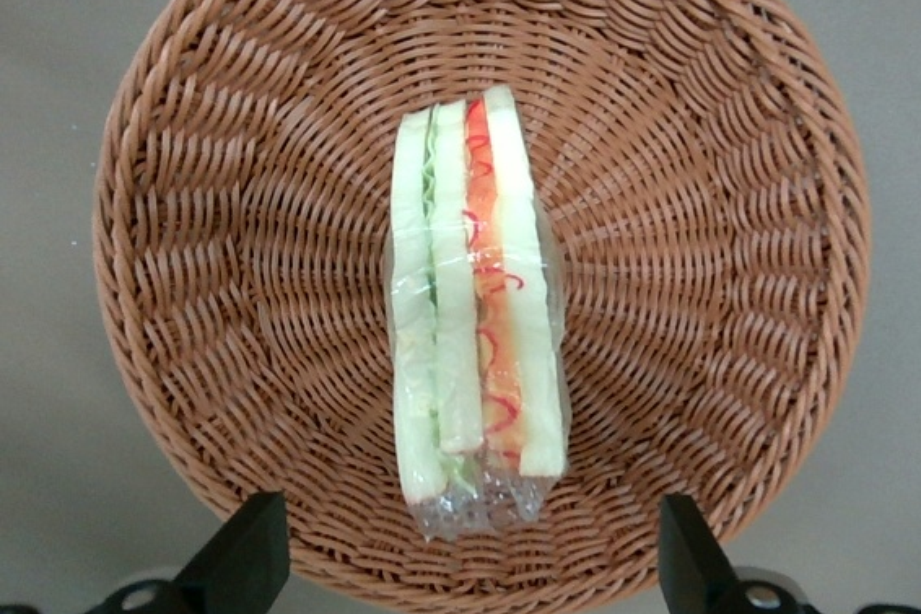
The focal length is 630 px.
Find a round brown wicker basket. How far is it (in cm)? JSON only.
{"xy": [733, 196], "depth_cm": 26.8}
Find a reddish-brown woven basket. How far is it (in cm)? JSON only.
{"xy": [716, 228], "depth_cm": 27.4}
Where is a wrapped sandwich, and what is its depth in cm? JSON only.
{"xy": [475, 302], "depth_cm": 19.4}
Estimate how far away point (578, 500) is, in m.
0.293
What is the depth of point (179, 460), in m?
0.259
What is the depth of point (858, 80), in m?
0.271
